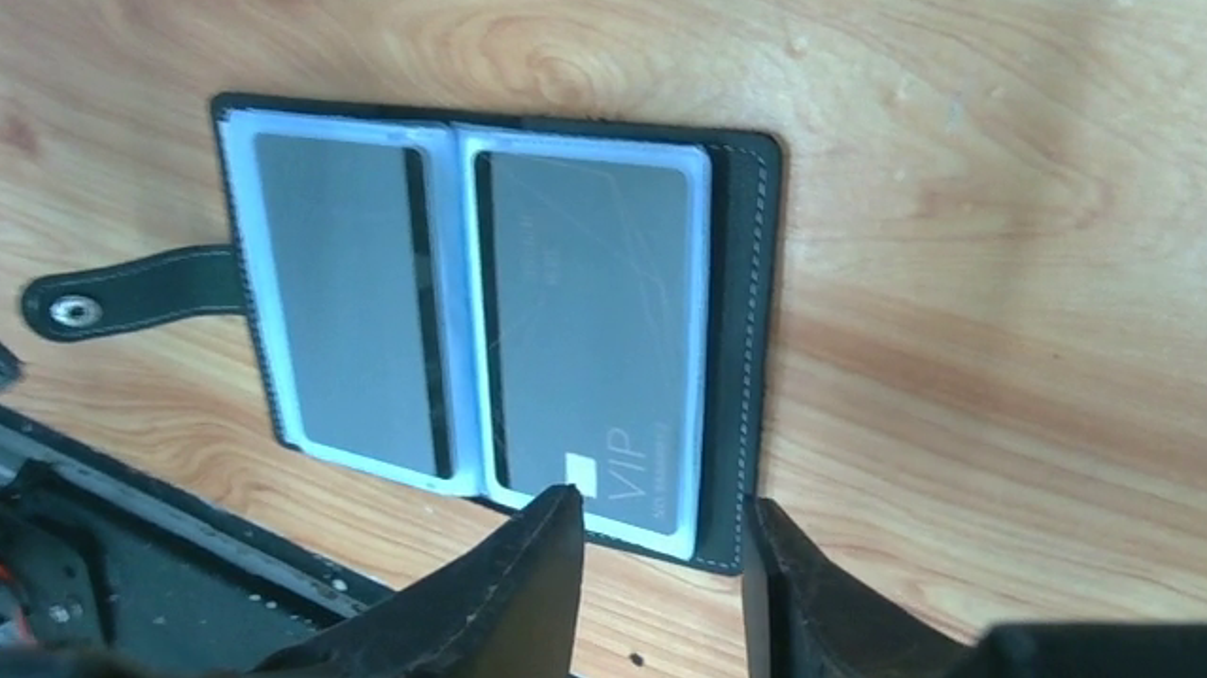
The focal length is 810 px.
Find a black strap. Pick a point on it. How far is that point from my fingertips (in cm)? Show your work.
Where the fingertips would meet: at (658, 507), depth ≈ 14.9 cm
Black strap: at (135, 297), depth ≈ 22.2 cm
Ahead = object depth − fingertip depth = 22.2 − 14.9 = 7.3 cm
Right of the fingertips ≈ -14.8 cm
Down from the fingertips ≈ -4.9 cm
Total distance = √(ahead² + right² + down²) = √(7.3² + (-14.8)² + (-4.9)²) = 17.2 cm
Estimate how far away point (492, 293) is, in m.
0.19
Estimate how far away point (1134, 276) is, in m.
0.14
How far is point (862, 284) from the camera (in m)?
0.17
